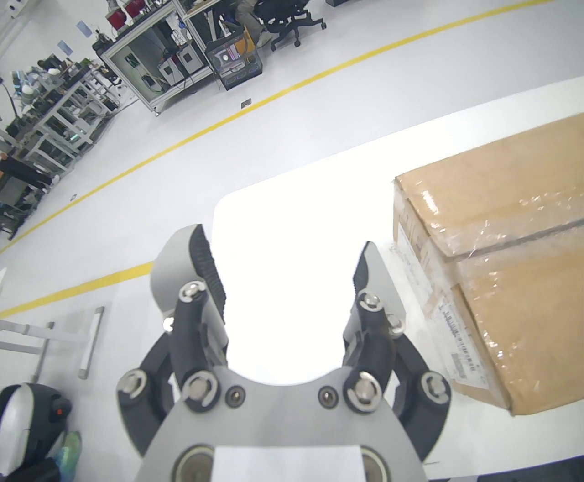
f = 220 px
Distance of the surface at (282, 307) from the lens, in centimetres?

About 41.4 cm.

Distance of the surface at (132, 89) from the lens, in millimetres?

About 2718 mm.

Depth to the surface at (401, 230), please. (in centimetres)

About 29.5 cm.

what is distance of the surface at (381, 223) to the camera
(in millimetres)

About 417 mm.

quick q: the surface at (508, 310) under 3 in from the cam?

No.

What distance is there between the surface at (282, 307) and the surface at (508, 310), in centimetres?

About 32.0 cm.

